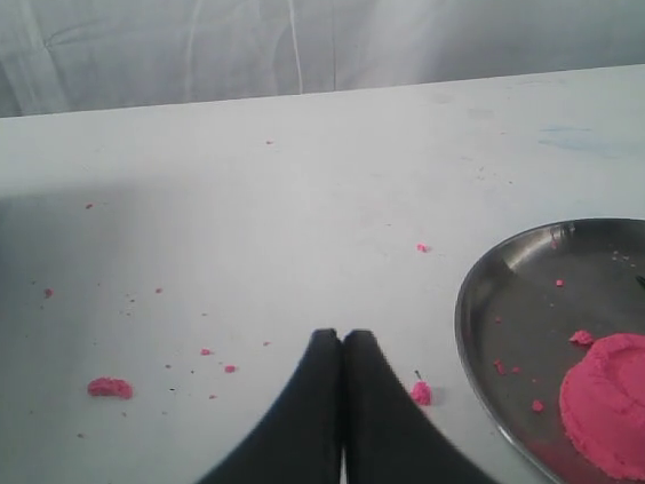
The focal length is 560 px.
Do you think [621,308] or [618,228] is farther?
[618,228]

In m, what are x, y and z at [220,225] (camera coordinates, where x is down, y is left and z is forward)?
(-0.013, 0.085, 0.469)

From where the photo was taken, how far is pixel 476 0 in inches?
29.44

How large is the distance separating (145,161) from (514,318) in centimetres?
39.6

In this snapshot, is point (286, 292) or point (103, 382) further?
point (286, 292)

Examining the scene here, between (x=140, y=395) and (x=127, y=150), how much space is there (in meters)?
0.349

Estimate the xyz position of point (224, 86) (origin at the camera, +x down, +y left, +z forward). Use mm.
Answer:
(-222, 140, 803)

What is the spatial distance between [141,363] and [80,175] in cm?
28.4

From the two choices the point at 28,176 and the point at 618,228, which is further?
the point at 28,176

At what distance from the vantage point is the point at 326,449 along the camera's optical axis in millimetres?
75

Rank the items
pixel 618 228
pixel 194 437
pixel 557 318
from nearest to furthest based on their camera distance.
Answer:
1. pixel 194 437
2. pixel 557 318
3. pixel 618 228

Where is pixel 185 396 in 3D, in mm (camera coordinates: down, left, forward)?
(85, 76, 319)

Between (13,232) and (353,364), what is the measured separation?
45.2cm

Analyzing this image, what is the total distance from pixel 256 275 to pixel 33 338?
0.145 meters

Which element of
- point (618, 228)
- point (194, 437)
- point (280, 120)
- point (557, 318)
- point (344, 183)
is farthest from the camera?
point (280, 120)

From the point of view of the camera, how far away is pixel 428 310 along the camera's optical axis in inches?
14.62

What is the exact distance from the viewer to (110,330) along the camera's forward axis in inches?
14.43

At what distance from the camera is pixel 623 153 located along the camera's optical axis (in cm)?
56.1

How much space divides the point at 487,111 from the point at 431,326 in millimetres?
387

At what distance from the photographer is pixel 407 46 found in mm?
782

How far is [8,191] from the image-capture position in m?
0.533

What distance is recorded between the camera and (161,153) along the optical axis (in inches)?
23.31

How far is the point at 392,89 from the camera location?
0.731 m
